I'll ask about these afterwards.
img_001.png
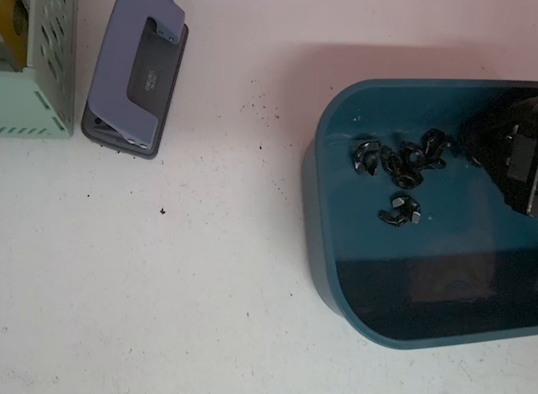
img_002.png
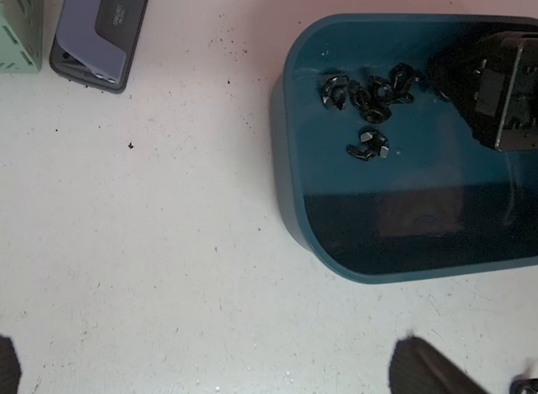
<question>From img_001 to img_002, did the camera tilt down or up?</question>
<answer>down</answer>
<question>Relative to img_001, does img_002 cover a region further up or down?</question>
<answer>down</answer>
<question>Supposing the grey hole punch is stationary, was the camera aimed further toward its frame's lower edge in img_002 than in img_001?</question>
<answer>yes</answer>
